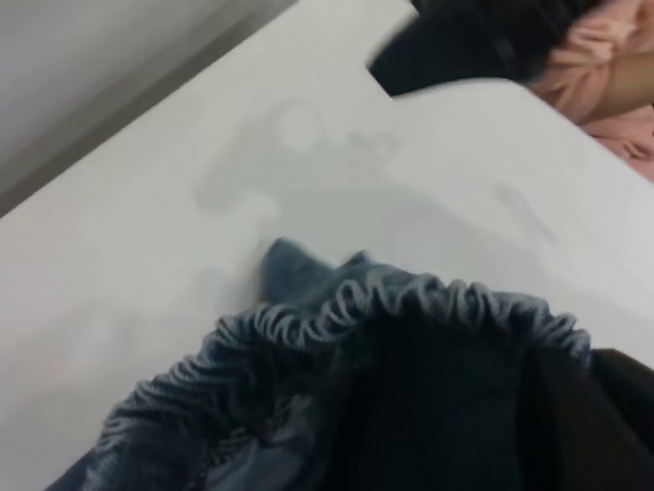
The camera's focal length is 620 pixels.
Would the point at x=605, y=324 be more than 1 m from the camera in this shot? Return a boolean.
False

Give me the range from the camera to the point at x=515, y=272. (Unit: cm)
Roughly 49.1 cm

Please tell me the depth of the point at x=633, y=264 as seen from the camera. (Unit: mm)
Roughly 533 mm

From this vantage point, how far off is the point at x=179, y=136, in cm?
Roughly 47.5 cm

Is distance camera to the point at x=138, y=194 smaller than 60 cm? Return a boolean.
True

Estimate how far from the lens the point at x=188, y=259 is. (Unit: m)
Roughly 0.420 m

